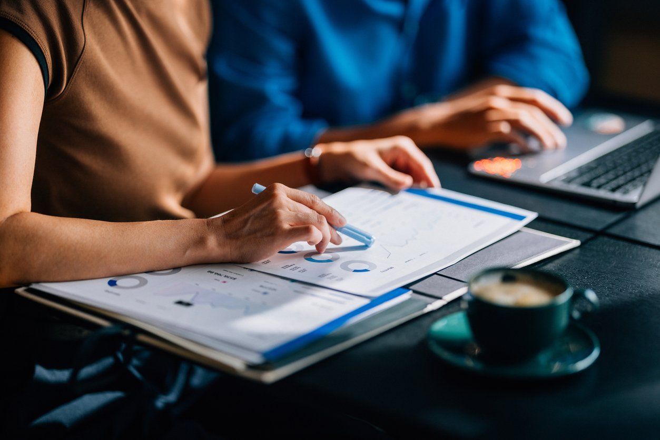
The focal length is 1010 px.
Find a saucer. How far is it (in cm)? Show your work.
Pixel: (538, 366)
Edge pixels: (428, 343), (596, 358)
Apparent size = sqrt((596 - 428)**2 + (358 - 343)**2) = 169 px
True size ~ 13.7 cm
Depth = focal length * true size / apparent size = 1010 * 13.7 / 169 = 81.9 cm
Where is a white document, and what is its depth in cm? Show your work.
Pixel: (225, 307)
Edge pixels: (32, 286), (404, 299)
Apparent size = sqrt((404 - 32)**2 + (299 - 286)**2) = 372 px
True size ~ 33.0 cm
Depth = focal length * true size / apparent size = 1010 * 33.0 / 372 = 89.6 cm
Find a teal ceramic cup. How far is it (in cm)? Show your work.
Pixel: (518, 319)
Edge pixels: (469, 322), (597, 300)
Apparent size = sqrt((597 - 469)**2 + (322 - 300)**2) = 130 px
True size ~ 10.2 cm
Depth = focal length * true size / apparent size = 1010 * 10.2 / 130 = 79.2 cm
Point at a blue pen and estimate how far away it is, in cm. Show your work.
Pixel: (342, 229)
Edge pixels: (252, 186), (372, 241)
Apparent size = sqrt((372 - 252)**2 + (241 - 186)**2) = 132 px
True size ~ 13.6 cm
Depth = focal length * true size / apparent size = 1010 * 13.6 / 132 = 104.1 cm
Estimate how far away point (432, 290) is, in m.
0.937
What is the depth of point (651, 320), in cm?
89.0
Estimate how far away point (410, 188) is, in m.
1.239
